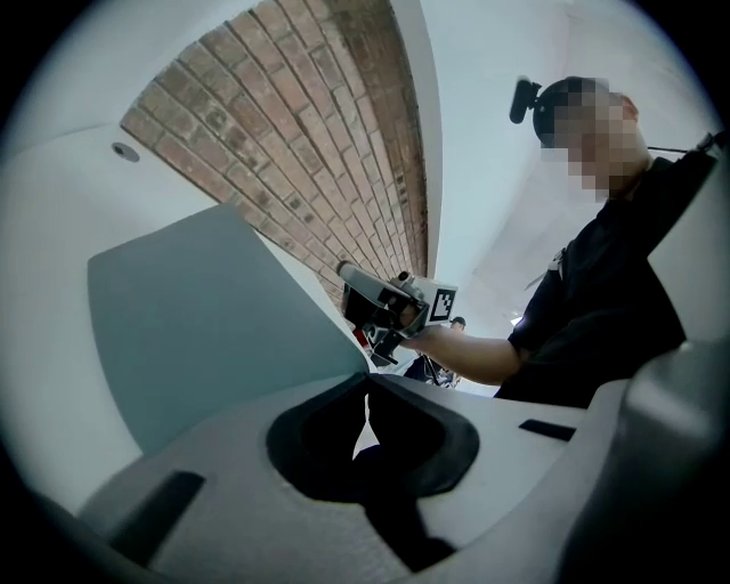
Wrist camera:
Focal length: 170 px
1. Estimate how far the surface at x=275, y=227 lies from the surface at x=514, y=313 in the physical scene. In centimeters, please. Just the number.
479.1
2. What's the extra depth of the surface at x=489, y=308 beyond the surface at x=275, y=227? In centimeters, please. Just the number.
356.8
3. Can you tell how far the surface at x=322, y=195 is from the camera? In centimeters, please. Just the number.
52.9
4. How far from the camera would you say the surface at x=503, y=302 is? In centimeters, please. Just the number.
346.9
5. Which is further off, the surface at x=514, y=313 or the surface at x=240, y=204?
surface at x=514, y=313
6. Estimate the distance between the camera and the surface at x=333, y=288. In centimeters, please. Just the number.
97.0
